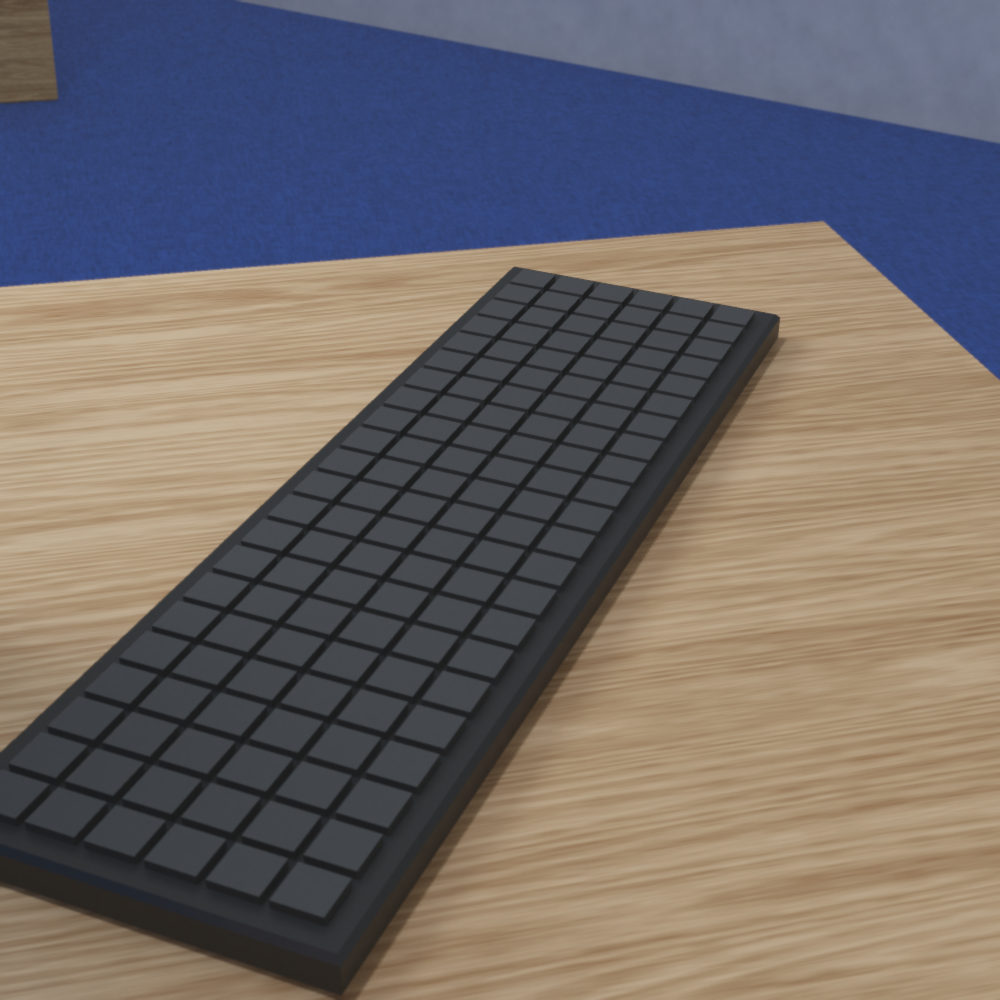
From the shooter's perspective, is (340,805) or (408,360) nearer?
(340,805)

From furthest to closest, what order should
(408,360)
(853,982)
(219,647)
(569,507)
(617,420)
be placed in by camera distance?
(408,360) > (617,420) > (569,507) > (219,647) > (853,982)

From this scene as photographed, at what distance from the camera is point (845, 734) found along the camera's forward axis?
0.556 meters

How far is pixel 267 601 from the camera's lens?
58.3 cm

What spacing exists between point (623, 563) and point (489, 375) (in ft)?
0.437

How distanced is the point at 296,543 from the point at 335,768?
4.96 inches

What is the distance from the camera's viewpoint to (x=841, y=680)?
1.905 ft

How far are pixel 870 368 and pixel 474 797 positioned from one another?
0.340m

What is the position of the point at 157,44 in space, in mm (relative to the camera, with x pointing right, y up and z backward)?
(-704, 937, -3656)

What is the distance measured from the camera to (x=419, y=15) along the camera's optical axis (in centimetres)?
373.9

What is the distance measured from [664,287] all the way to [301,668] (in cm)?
36.6

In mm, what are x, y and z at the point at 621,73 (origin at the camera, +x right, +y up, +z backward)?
(243, 853, -3555)

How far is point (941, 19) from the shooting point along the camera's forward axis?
3194mm

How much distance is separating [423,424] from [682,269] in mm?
232

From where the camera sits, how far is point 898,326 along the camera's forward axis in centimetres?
82.0

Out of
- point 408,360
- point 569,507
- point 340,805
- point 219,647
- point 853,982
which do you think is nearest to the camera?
point 853,982

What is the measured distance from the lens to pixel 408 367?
74.1 centimetres

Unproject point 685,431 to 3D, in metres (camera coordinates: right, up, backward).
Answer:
(0.073, 0.027, -0.697)

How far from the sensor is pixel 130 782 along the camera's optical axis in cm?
50.5

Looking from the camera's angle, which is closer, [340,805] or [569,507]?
[340,805]

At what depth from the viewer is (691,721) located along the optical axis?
0.560m

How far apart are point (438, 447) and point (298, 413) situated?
0.277ft

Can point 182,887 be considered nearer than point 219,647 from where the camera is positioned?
Yes
